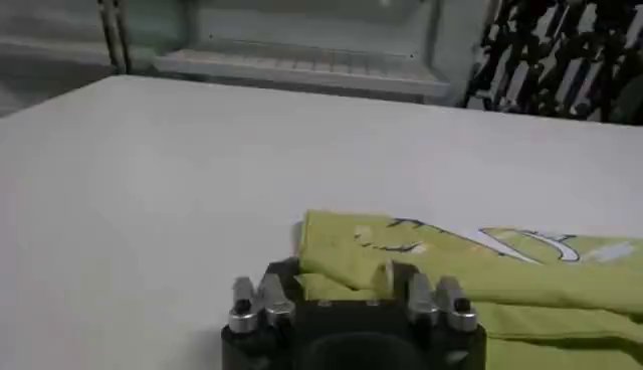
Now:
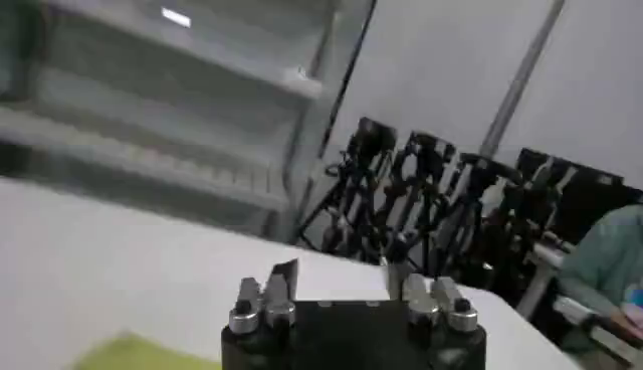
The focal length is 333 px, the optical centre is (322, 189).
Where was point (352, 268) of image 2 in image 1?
[565, 126]
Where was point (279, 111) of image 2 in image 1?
out of view
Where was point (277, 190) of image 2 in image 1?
[429, 77]
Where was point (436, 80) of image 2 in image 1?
out of view
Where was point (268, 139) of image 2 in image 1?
[406, 27]
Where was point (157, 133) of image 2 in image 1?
[298, 46]
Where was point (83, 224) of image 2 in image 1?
[324, 109]
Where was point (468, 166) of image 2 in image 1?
out of view
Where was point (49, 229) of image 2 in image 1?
[307, 114]
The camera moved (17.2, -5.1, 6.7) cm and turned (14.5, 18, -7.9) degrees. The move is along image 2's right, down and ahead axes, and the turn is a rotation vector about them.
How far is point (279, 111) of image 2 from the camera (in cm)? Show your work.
In image 1: out of view, so can't triangulate
Estimated depth ≈ 132.2 cm
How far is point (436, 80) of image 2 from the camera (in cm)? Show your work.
In image 1: out of view, so can't triangulate
Estimated depth ≈ 162.6 cm
